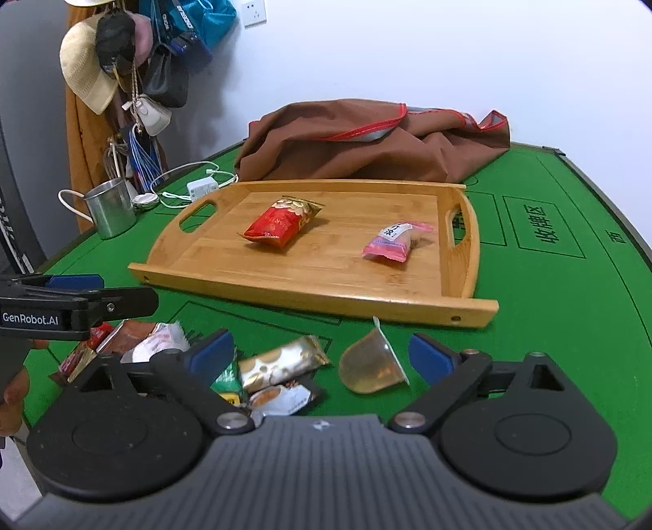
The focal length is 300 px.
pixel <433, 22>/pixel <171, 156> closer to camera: Pixel <433, 22>.
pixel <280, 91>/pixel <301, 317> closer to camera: Pixel <301, 317>.
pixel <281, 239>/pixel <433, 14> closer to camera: Pixel <281, 239>.
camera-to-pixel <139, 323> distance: 245 mm.
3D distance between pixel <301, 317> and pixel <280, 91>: 875 mm.
